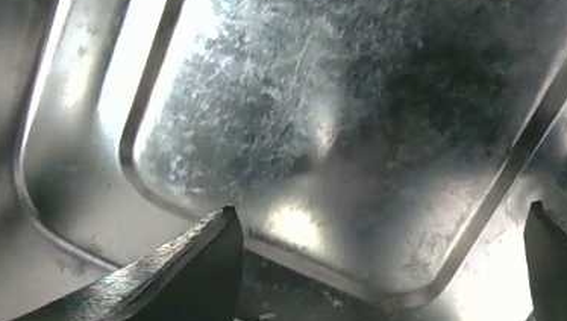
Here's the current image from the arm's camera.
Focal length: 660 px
Q1. Distance of the spot at pixel (106, 117) from the lens in centimeters? Digits only.
A1. 17.9

Q2. distance from camera to the spot at pixel (326, 161) in centimeters? Digits only.
A2. 17.0

Q3. At what distance from the camera does the spot at pixel (125, 111) appear in centimeters? Digits only.
A3. 17.7

